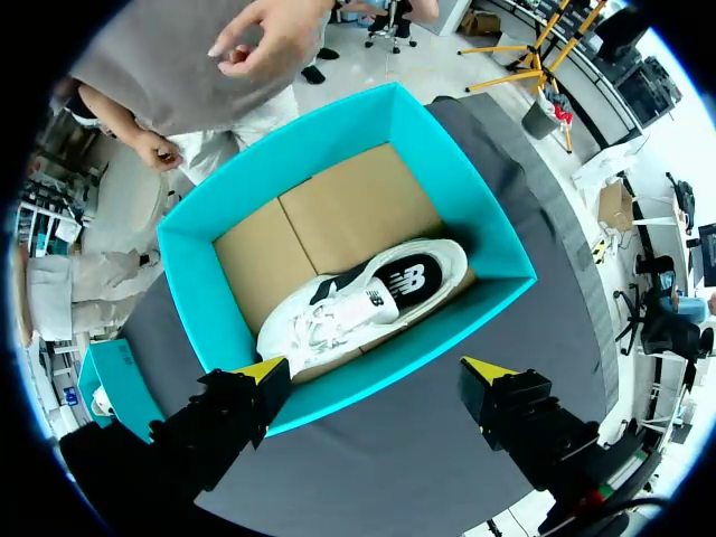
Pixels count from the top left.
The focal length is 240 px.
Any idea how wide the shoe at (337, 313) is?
8.5 cm
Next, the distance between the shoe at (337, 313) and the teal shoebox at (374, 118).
26.9 cm
